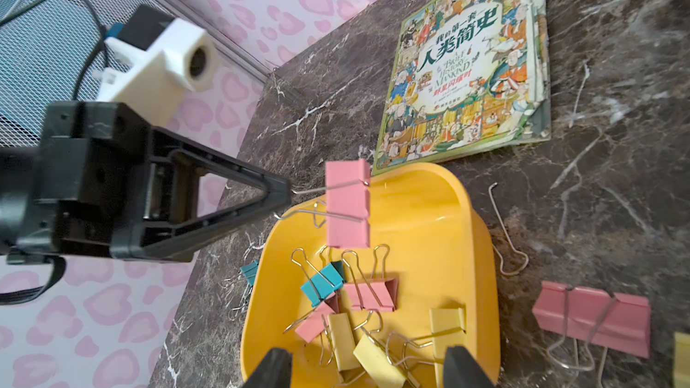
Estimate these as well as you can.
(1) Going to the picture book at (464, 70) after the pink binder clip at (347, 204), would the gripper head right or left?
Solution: right
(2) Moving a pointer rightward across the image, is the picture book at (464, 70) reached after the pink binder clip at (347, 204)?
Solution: yes
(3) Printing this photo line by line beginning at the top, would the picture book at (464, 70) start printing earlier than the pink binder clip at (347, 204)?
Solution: yes
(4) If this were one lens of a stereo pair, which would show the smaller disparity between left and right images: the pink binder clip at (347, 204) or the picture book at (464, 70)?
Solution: the picture book
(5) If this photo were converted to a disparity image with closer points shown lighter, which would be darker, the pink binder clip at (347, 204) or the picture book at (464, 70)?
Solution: the picture book
